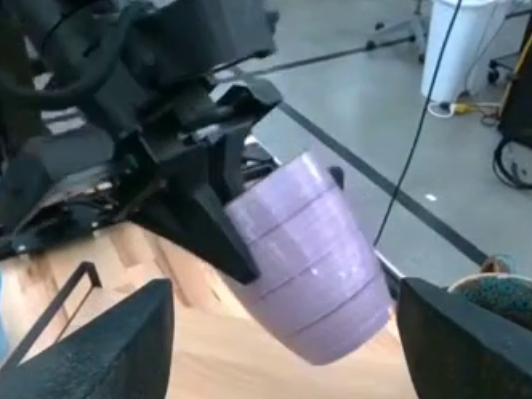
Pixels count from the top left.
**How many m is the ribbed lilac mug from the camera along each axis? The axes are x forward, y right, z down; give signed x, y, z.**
[0.273, 0.039, 0.048]

